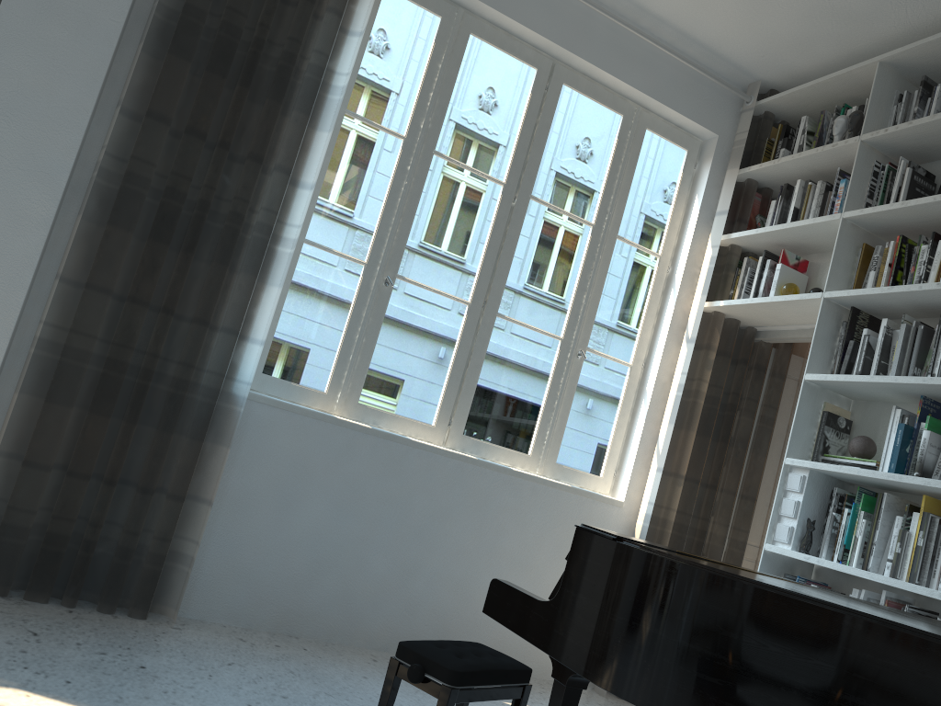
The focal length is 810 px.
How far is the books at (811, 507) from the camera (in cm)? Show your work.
Edge pixels: (818, 472), (784, 548)
Actual size ≈ 34.9 cm
Size in pixels = √((818 − 784)² + (548 − 472)²) = 83 px
Distance from the camera = focal length × actual size / size in pixels = 810 × 34.9 / 83 = 340.6 cm
